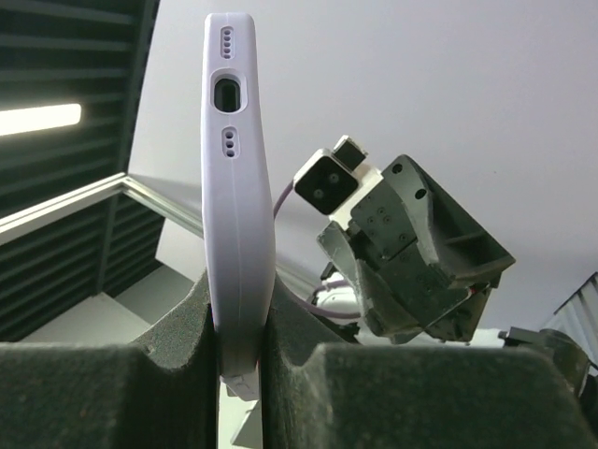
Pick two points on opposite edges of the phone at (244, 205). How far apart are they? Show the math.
Physical span ≈ 1.5 cm
Edges: (202, 209), (271, 203)
Span in the image = √((271 - 202)² + (209 - 203)²) = 69 px
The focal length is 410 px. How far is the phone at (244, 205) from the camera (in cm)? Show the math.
Distance = focal length · physical span / span in the image = 410 · 1.5 / 69 = 8.9 cm
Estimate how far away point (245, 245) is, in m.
0.087
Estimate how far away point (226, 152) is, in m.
0.092
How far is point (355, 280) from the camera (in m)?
0.266
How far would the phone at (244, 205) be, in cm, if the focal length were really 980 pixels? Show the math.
Distance = focal length · physical span / span in the image = 980 · 1.5 / 69 = 21.3 cm
